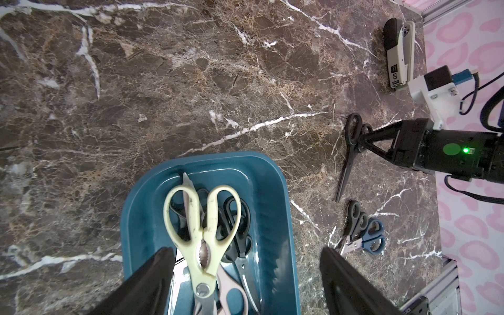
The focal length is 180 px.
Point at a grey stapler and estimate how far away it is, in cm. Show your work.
Position in the image: (398, 33)
Endpoints: (386, 52), (413, 54)
Size in the image = sqrt((413 - 386)^2 + (54 - 52)^2) = 27 px
Real size ≈ 6.0 cm
Depth = focal length * real size / size in the image = 180 * 6.0 / 27 = 40.0 cm
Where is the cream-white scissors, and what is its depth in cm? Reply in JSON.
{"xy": [203, 276], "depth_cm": 19.8}
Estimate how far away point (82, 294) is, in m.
0.176
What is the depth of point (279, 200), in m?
0.213
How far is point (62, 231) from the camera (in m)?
0.172
